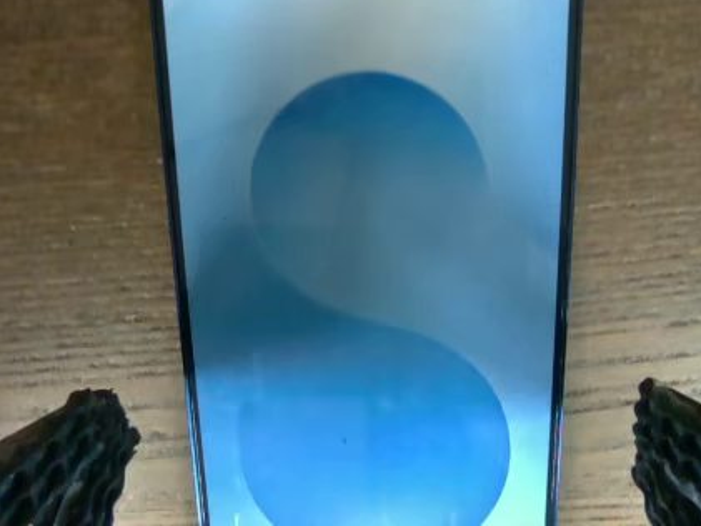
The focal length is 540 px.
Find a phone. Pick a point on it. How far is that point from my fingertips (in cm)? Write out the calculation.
Where the fingertips would meet: pixel (381, 418), depth ~ 9.5 cm
Phone: pixel (370, 45), depth ~ 9.9 cm
Ahead = object depth - fingertip depth = 9.9 - 9.5 = 0.4 cm
Right of the fingertips ~ -0.2 cm
Down from the fingertips ~ -6.7 cm
Straight-line distance = sqrt(ahead**2 + right**2 + down**2) = sqrt(0.4**2 + (-0.2)**2 + (-6.7)**2) = 6.7 cm
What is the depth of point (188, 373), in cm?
11.7
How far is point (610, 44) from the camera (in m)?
0.105
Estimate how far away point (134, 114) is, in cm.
10.8
